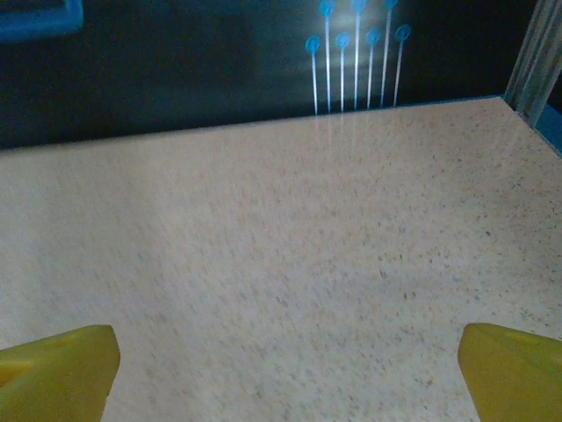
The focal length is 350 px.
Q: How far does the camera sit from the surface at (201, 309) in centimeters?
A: Approx. 27.8 centimetres.
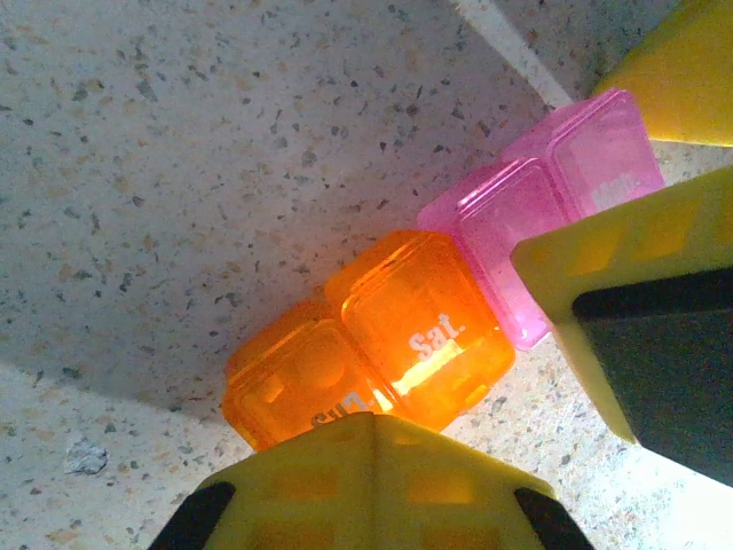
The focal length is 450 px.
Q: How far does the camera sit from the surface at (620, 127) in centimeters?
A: Approx. 10.4 centimetres.
